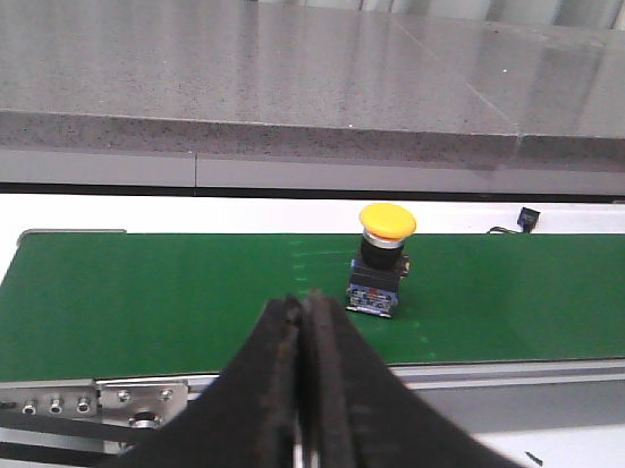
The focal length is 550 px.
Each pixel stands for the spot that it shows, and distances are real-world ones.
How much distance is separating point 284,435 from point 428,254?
0.41 meters

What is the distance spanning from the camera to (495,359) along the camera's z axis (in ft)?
1.23

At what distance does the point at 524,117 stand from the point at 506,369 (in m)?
0.43

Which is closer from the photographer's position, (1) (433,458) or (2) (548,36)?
(1) (433,458)

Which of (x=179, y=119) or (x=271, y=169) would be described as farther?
(x=271, y=169)

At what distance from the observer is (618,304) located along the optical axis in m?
0.44

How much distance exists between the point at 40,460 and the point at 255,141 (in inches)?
14.87

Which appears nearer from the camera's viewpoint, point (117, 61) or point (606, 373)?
point (606, 373)

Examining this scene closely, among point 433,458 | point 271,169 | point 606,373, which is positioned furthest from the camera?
point 271,169

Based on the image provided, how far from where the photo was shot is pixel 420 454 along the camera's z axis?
65 millimetres

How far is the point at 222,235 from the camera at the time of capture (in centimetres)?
45.9

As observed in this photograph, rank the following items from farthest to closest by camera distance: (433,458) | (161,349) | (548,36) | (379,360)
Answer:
(548,36)
(161,349)
(379,360)
(433,458)

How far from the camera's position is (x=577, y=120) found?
0.72 meters

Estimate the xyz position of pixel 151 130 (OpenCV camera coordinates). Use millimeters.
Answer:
(-170, -109, 579)

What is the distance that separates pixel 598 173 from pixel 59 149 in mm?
644

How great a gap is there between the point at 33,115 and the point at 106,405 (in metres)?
0.35

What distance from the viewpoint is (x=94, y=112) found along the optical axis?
1.858ft

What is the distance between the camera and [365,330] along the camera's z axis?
1.257 feet

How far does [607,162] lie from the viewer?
2.290ft

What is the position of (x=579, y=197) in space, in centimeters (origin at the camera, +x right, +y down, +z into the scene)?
(34.7, -4.8, 73.7)

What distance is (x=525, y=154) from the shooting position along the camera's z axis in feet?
2.20

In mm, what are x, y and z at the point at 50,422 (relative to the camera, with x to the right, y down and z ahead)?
(-142, 102, 307)

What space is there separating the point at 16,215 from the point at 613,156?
688 mm
